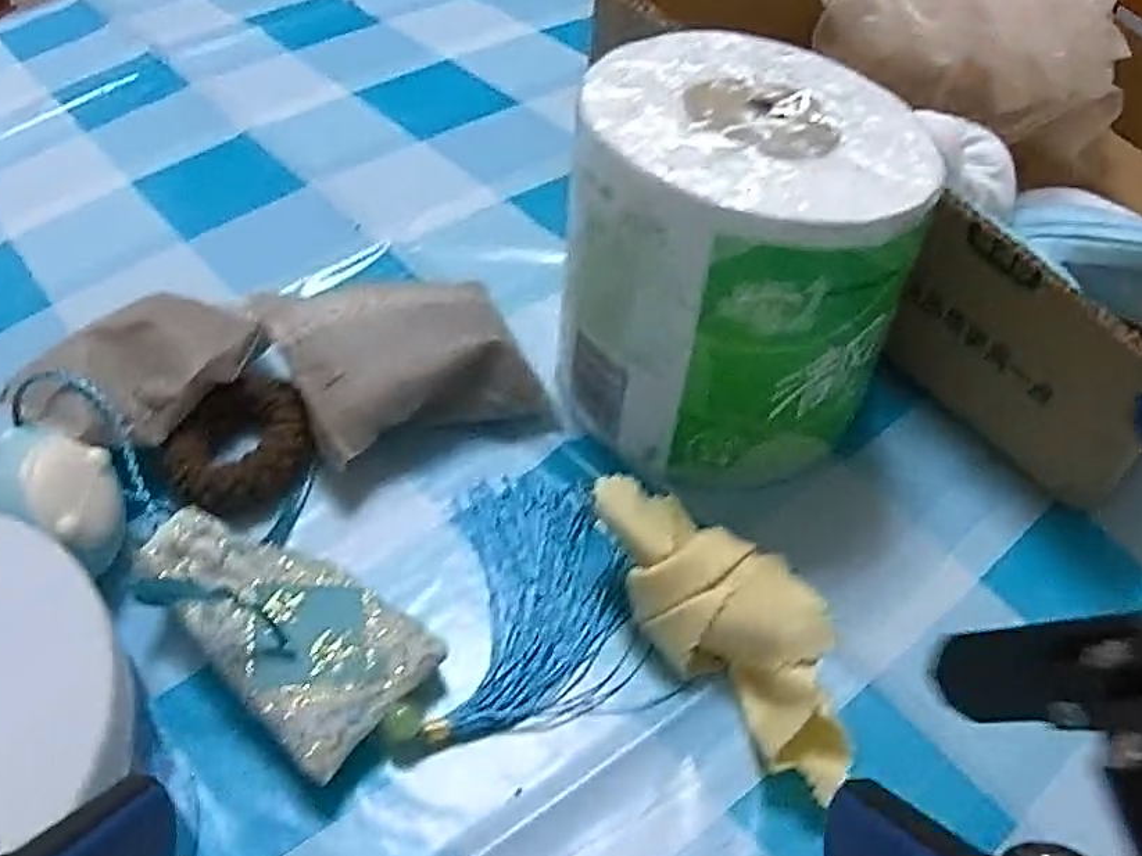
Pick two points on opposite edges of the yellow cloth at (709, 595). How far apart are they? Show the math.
Real size ≈ 9.1 cm
Endpoints: (600, 478), (849, 744)
Size in pixels = √((849 − 600)² + (744 − 478)²) = 364 px
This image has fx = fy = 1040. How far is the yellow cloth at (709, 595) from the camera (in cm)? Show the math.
Depth = focal length × real size / size in pixels = 1040 × 9.1 / 364 = 26.0 cm
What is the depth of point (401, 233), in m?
0.367
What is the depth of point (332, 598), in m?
0.253
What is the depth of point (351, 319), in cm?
29.2
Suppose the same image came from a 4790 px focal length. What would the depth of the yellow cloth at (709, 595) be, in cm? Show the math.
Depth = focal length × real size / size in pixels = 4790 × 9.1 / 364 = 119.8 cm
